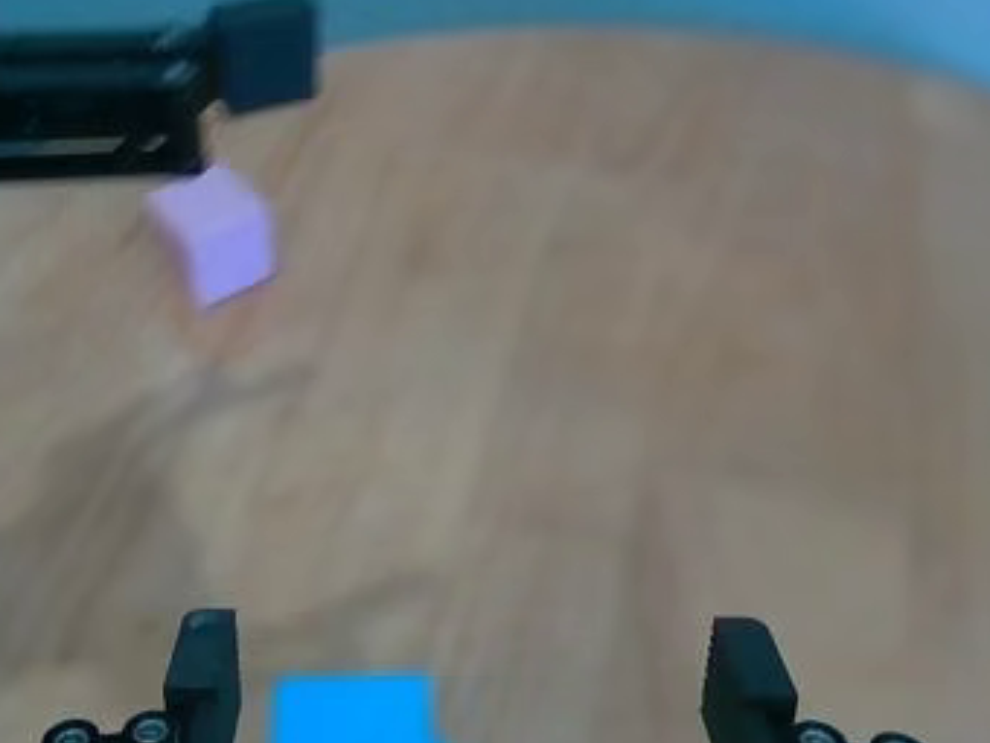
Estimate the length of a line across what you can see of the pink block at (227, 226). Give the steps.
Actual span ≈ 3.1 cm
Endpoints: (179, 251), (265, 208)
Span in the image = sqrt((265 - 179)^2 + (251 - 208)^2) = 96 px
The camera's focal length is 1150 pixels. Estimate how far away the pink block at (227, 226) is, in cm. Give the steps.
Distance from the camera = focal length * actual span / span in the image = 1150 * 3.1 / 96 = 37.1 cm
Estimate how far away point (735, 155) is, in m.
0.442
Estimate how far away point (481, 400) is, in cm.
35.6
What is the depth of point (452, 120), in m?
0.462
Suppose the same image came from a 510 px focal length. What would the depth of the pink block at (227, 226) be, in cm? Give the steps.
Distance from the camera = focal length * actual span / span in the image = 510 * 3.1 / 96 = 16.5 cm
